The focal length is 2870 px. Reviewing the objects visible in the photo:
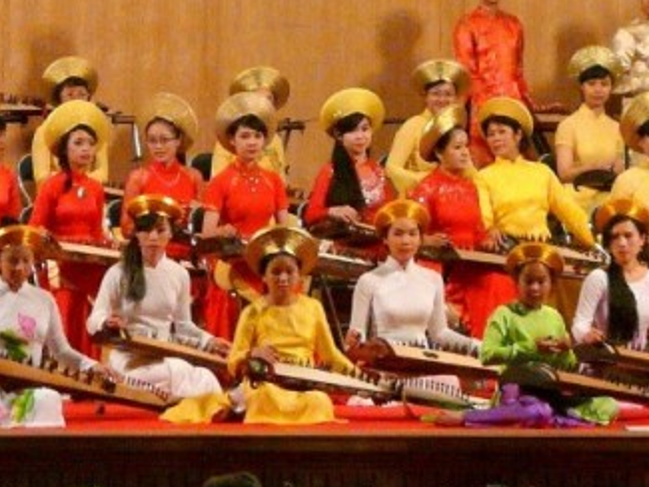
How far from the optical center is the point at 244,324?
10.3 m

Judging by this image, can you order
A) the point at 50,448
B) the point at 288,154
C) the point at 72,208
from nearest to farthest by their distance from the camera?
the point at 50,448 → the point at 72,208 → the point at 288,154

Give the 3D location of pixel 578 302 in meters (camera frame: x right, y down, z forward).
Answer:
(1.00, 0.23, 11.44)

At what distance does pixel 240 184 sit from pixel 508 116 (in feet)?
3.88

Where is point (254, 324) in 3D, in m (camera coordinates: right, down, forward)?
(-0.25, 0.29, 10.32)

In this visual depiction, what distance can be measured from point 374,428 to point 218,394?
2.35 feet

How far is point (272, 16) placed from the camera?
14.5 m

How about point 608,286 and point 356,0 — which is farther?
point 356,0

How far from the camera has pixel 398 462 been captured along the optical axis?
9.33 m

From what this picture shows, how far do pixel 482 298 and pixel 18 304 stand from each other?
6.94 feet

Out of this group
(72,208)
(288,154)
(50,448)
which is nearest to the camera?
(50,448)

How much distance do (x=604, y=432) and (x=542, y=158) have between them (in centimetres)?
399

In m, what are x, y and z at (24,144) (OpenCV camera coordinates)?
(-1.50, -0.50, 14.39)

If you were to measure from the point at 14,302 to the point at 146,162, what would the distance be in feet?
11.7

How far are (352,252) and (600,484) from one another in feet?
7.19

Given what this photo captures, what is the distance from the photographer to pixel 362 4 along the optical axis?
47.7 feet

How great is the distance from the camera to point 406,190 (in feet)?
40.2

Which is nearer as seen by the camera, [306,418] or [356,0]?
[306,418]

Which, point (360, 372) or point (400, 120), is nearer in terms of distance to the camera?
point (360, 372)

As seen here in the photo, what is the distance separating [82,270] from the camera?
37.3ft

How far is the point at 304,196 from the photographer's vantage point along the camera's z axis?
13223 mm

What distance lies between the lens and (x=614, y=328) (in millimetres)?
10675

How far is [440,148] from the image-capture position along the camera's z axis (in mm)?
11801
